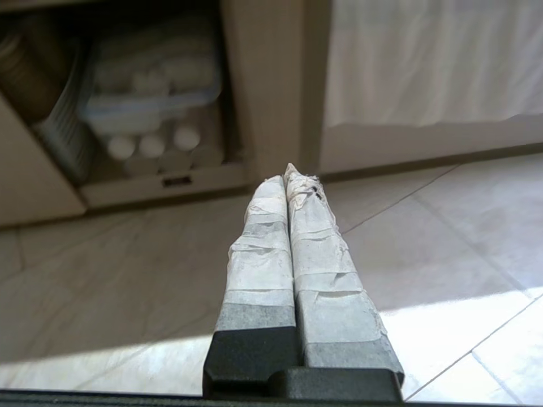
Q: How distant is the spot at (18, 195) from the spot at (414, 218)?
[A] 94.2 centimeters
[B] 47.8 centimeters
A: [A]
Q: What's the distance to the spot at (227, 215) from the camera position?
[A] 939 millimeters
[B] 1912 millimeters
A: [A]
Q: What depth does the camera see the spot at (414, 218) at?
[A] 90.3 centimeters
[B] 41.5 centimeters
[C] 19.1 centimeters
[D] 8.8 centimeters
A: [A]
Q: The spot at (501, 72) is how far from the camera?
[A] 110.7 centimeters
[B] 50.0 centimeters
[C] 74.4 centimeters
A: [C]
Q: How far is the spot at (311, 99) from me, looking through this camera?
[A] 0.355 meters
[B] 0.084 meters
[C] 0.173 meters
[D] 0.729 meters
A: [D]
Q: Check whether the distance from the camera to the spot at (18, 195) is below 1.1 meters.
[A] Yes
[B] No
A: [A]
